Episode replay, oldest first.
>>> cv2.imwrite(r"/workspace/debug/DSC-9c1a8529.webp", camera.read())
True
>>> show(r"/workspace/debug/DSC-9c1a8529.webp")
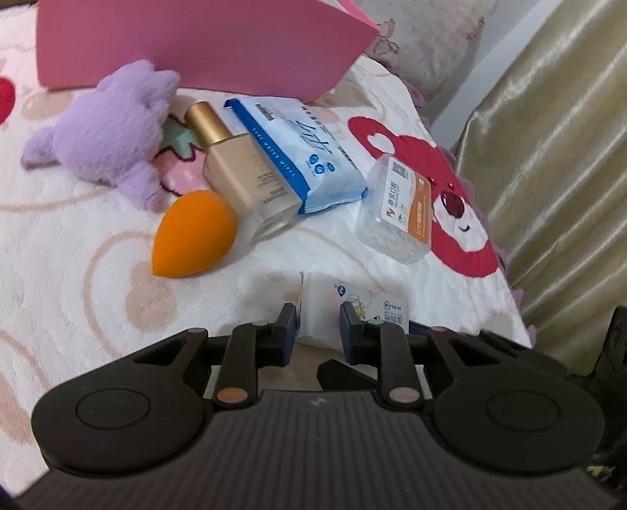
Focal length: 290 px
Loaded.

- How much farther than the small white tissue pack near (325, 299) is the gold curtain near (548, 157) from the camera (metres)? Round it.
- Depth difference is 0.36 m.
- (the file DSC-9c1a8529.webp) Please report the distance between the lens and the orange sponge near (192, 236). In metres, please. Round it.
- About 0.13 m from the camera.
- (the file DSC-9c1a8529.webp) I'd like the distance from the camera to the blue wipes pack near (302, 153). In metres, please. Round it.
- I'd estimate 0.21 m.
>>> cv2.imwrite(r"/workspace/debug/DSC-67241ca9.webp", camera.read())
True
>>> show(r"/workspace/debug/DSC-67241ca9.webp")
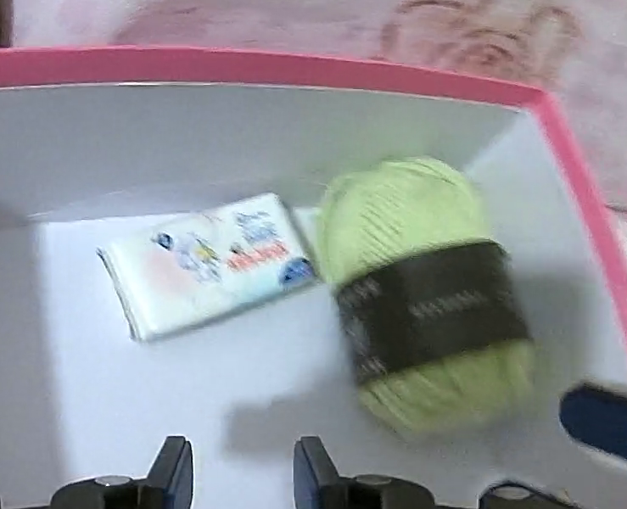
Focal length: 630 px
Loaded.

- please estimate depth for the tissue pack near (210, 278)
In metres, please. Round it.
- 0.25 m.
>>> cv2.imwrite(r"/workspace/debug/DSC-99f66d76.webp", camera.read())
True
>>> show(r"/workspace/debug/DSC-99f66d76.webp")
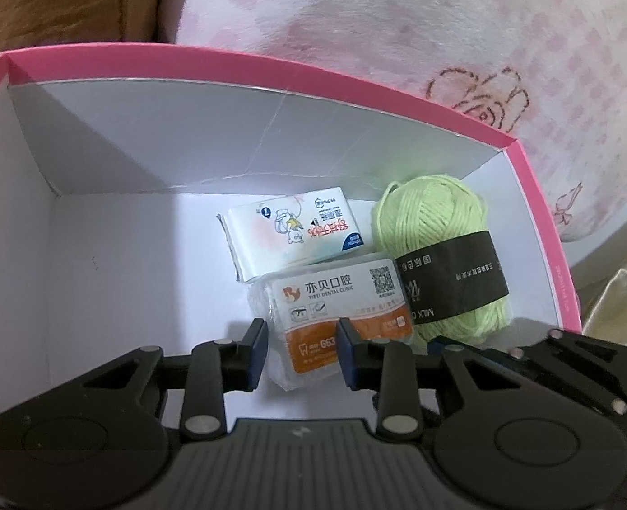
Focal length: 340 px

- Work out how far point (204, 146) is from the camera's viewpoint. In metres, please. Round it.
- Looks like 0.15 m.
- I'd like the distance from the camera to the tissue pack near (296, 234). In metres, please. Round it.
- Around 0.19 m.
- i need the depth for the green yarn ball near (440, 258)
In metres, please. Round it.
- Around 0.18 m.
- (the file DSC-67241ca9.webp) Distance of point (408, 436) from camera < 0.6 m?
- Yes
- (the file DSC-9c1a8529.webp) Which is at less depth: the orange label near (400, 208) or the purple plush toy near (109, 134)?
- It's the purple plush toy.
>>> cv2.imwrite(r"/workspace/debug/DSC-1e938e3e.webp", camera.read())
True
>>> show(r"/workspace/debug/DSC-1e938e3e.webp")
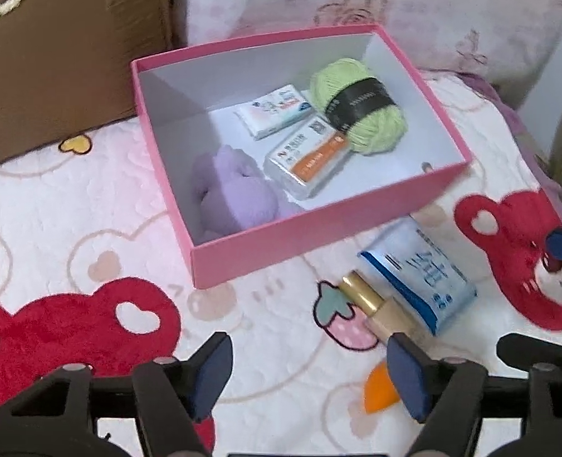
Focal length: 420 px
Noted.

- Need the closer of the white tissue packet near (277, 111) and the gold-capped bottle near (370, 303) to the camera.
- The closer one is the gold-capped bottle.
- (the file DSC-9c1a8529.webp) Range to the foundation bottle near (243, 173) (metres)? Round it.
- Around 0.17 m.
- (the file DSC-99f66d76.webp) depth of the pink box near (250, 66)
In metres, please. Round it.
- 0.11 m from the camera.
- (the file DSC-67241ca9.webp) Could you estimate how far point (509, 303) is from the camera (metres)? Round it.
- Depth: 0.24 m.
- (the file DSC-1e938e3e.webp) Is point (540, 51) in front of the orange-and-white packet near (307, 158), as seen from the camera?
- No
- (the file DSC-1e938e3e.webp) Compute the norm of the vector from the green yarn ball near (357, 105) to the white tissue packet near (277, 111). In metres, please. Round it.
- Somewhere around 0.09 m.
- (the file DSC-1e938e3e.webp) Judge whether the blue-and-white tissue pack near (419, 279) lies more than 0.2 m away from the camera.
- Yes
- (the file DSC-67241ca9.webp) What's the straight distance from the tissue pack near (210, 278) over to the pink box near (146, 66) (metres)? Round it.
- roughly 0.10 m
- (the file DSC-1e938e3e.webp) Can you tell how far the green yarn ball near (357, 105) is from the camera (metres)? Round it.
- Maybe 0.43 m.
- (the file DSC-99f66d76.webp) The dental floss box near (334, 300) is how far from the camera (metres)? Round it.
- I'd say 0.17 m.
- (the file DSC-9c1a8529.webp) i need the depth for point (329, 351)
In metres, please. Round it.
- Depth: 0.16 m.
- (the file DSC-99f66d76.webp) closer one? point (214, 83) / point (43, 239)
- That would be point (214, 83).
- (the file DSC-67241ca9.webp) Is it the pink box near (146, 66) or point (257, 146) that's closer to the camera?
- It looks like the pink box near (146, 66) is nearer.
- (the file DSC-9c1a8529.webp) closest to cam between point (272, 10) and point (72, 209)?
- Should be point (72, 209).
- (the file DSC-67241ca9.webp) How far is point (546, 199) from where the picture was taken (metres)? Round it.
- Depth: 0.26 m.
